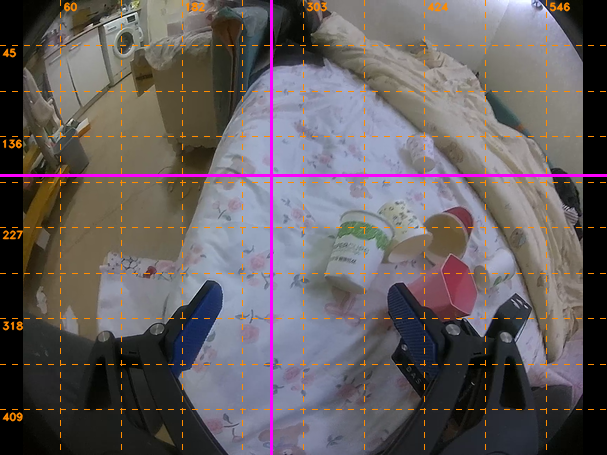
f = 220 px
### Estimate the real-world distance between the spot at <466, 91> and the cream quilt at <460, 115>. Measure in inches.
17.8 inches

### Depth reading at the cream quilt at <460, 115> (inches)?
22.9 inches

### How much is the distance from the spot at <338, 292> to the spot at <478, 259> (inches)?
13.0 inches

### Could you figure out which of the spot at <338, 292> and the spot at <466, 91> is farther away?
the spot at <466, 91>

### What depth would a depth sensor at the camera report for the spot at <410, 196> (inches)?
14.9 inches

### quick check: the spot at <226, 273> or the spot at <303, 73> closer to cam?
the spot at <226, 273>

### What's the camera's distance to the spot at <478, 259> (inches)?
13.2 inches

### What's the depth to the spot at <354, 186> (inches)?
13.8 inches

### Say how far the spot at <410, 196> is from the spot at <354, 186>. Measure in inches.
4.9 inches

